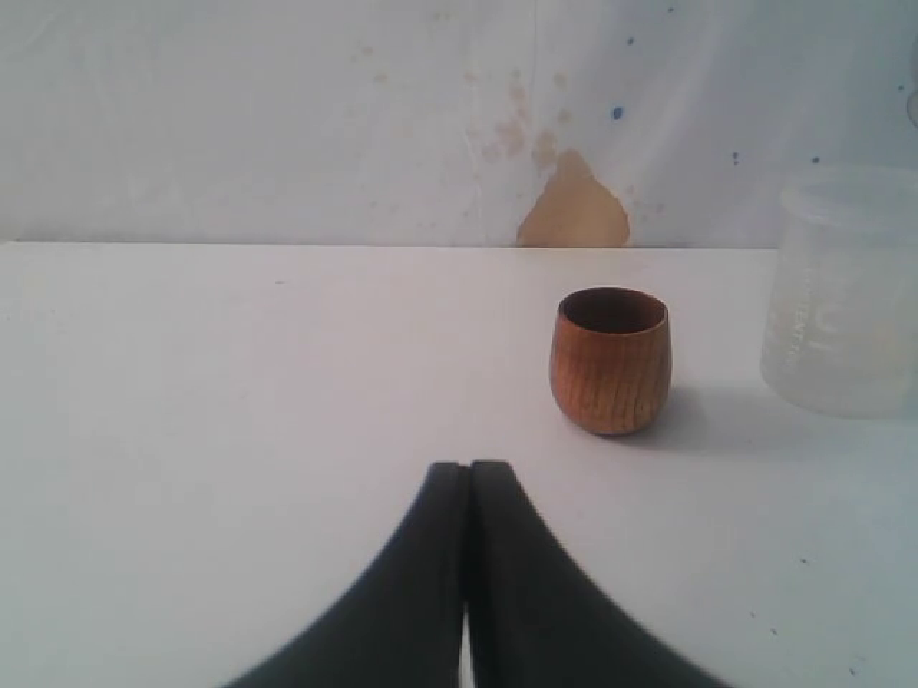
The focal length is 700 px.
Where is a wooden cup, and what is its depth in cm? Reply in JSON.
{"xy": [611, 360], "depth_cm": 41.4}
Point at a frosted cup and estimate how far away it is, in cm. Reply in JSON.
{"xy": [846, 293], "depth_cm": 43.3}
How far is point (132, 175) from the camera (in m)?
0.748
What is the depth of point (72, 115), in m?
0.725
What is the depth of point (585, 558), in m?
0.362
